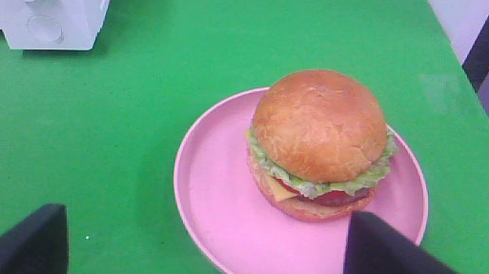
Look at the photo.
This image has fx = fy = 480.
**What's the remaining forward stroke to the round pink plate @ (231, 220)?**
22.7cm

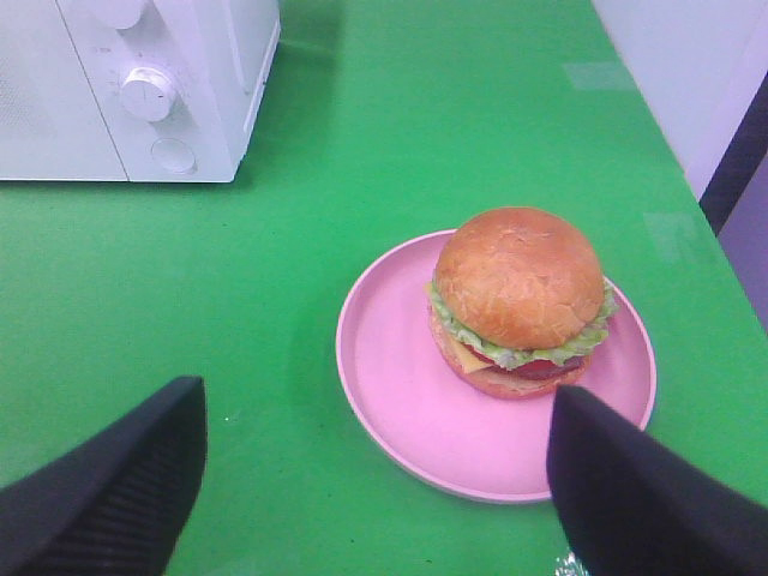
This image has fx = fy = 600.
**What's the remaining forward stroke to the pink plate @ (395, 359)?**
25.1cm

